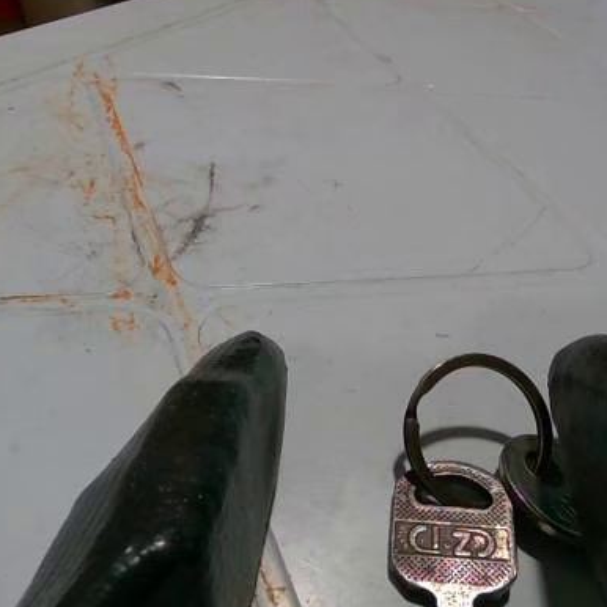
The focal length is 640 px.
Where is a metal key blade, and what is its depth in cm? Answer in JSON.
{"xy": [452, 551], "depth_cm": 9.4}
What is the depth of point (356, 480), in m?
0.106
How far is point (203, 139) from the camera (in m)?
0.181
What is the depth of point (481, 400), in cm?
12.2
